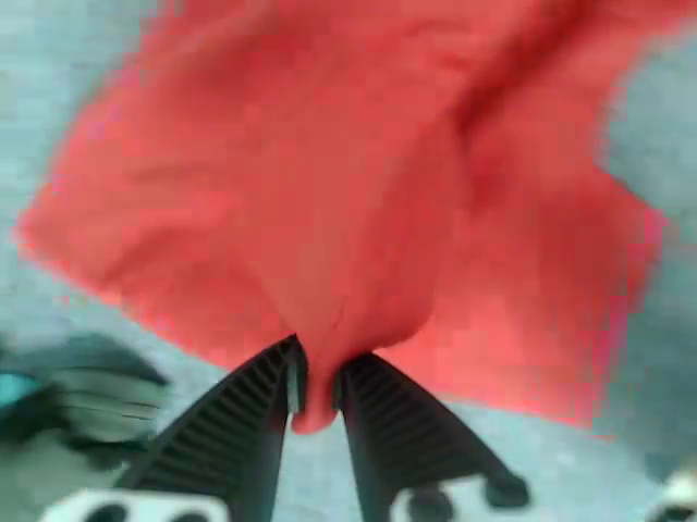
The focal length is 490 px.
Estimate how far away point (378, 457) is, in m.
0.09
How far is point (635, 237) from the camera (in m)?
0.19
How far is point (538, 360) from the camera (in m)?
0.21
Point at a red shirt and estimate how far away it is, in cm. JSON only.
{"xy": [359, 196], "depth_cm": 18.7}
